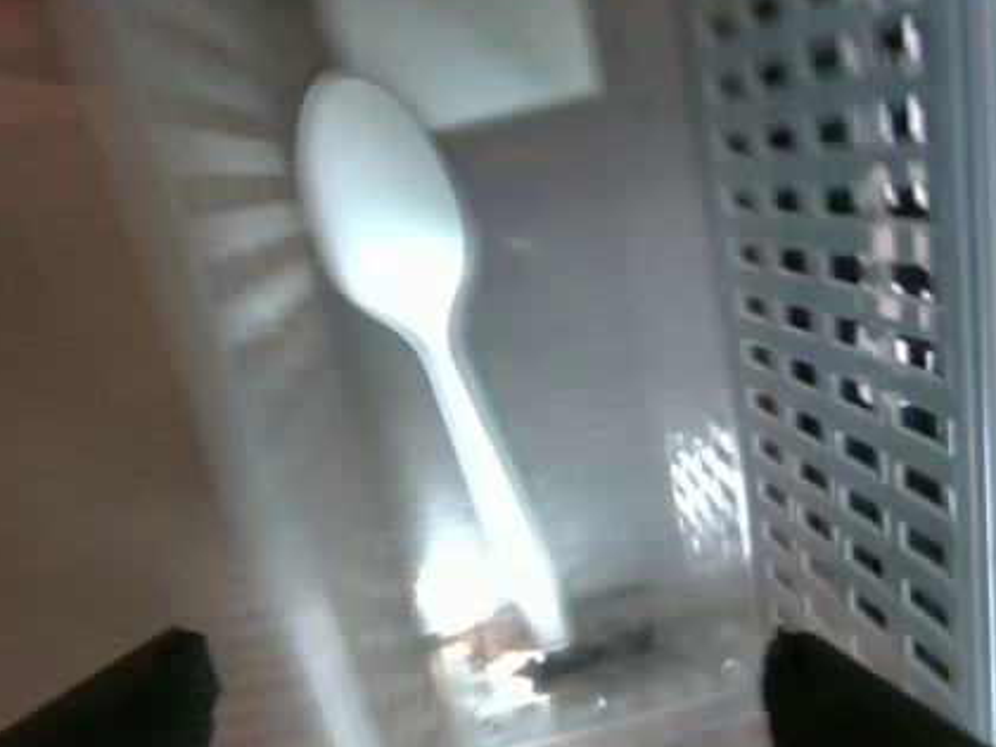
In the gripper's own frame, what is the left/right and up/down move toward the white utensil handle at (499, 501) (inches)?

Shift 0.2 in to the right and 1.9 in down.

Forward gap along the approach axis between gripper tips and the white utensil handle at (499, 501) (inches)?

4.4 in from the fingertips.

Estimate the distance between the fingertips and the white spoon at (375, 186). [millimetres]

The white spoon at (375, 186) is 123 mm away.

